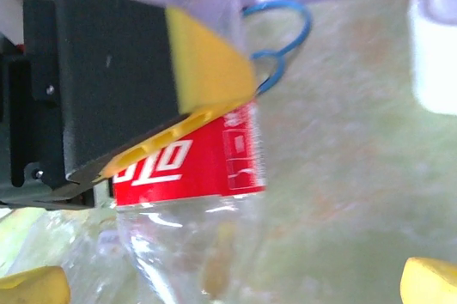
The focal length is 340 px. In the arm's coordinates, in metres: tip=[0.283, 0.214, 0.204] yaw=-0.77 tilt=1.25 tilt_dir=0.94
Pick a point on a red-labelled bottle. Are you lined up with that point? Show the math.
Red-labelled bottle: at (186, 167)
Spot straight below the gripper: below the image
Error right in the image: about -0.014 m
Error up in the image: about 0.041 m
Image right, in the arm's axes = (cos(yaw), sin(yaw)) = (cos(-0.77), sin(-0.77)) = (0.718, -0.696)
Image up, in the arm's axes = (-sin(yaw), cos(yaw)) = (0.696, 0.718)
Move = error right * image right + error up * image up = -0.014 * (0.718, -0.696) + 0.041 * (0.696, 0.718) = (0.018, 0.039) m
New position = tip + move = (0.283, 0.214) + (0.018, 0.039) = (0.301, 0.253) m
Distance to move = sqrt(0.018^2 + 0.039^2) = 0.043 m
Lined up (within 0.02 m)? 0.043 >= 0.02, so no
